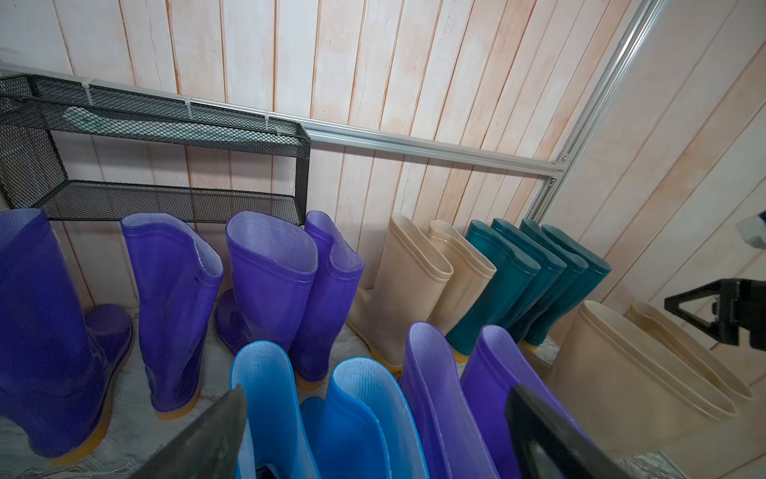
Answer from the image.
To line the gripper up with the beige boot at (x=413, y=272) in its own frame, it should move 6 cm right and 14 cm down.
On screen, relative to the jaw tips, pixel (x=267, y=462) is lower.
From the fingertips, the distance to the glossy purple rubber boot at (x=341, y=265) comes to 25 cm.
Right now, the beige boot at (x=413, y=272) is 33 cm from the gripper tips.
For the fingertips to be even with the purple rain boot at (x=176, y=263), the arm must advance 24 cm.
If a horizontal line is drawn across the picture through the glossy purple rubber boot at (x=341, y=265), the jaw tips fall below it.
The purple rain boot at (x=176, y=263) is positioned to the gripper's left.
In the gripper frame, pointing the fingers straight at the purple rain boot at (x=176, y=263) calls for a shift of 26 cm left and 9 cm down.
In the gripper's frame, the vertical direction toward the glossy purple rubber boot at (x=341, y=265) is down.
